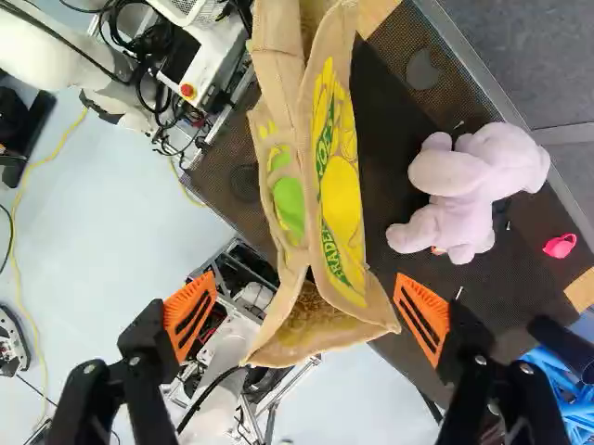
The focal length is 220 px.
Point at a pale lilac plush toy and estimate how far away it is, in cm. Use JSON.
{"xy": [496, 162], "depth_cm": 33.9}
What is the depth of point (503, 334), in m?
0.64
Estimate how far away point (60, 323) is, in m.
1.42
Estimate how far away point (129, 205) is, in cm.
120.6
